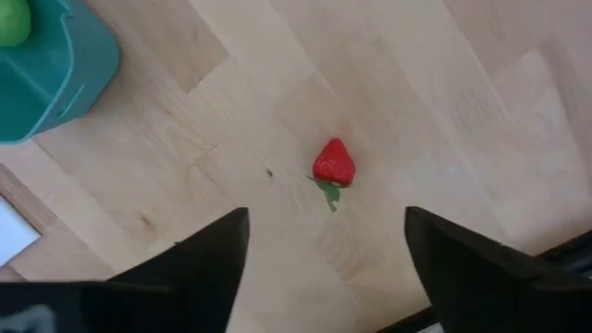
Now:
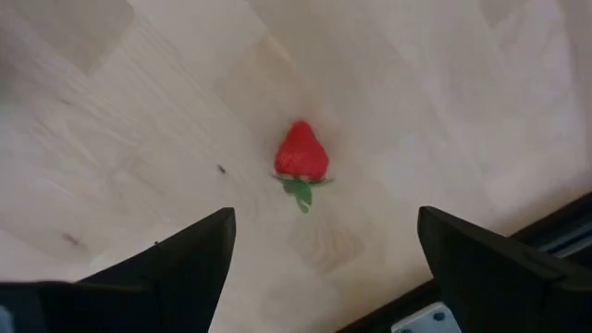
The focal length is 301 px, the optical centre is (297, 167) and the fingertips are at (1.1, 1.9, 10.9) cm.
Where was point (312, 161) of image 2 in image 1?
[342, 167]
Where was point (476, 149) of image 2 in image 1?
[484, 175]
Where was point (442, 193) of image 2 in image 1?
[455, 211]
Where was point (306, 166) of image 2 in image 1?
[337, 172]
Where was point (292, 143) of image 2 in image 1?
[328, 153]
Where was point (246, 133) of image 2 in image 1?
[293, 145]
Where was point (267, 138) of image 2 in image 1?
[309, 149]
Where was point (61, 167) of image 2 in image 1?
[154, 162]
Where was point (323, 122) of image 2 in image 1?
[354, 141]
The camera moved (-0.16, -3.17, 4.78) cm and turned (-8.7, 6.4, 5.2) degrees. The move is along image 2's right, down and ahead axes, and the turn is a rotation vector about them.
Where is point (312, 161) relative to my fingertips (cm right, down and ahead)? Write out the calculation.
Match in image 1: (342, 167)
Lens distortion: small
With the camera's turn undone = (342, 167) rotated by (8.7, -6.4, -5.2) degrees = (306, 119)
Parallax in y = 119 - 161 = -42 px
Pixels from centre = 119 - 167 = -48 px
Depth = (focal length * move down - pixels from centre * move ahead) / parallax = (301 * (-3.17) - (-48) * 4.78) / (-42) = (-954.17 - (-229.44)) / (-42) = -724.73 / (-42) = 17.3 cm
Right of the camera = (x - centre x) * depth / focal length = (312 - 297) * 17.3 / 301 = 0.9 cm
Down from the camera = (y - centre y) * depth / focal length = (161 - 167) * 17.3 / 301 = -0.3 cm
Offset = (right, down, depth) - fingertips = (0.9, -0.3, 17.3) - (1.1, 1.9, 10.9) = (-0.2, -2.2, 6.4) cm
If I closed now, would that point be between the fingertips? no
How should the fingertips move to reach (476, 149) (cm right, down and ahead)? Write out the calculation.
Match in image 1: (484, 175)
Lens distortion: small
With the camera's turn undone = (484, 175) rotated by (8.7, -6.4, -5.2) degrees = (440, 115)
Parallax in x = 440 - 476 = -36 px
Pixels from centre = 440 - 297 = 143 px
Depth = (focal length * move right - pixels from centre * move ahead) / parallax = (301 * (-0.16) - 143 * 4.78) / (-36) = (-48.16 - 683.54) / (-36) = -731.7 / (-36) = 20.3 cm
Right of the camera ~ 12.3 cm
Down from the camera ~ -1.2 cm
Offset = (right, down, depth) - fingertips = (12.3, -1.2, 20.3) - (1.1, 1.9, 10.9) = (11.2, -3.1, 9.4) cm
If I closed now, would that point be between the fingertips? no
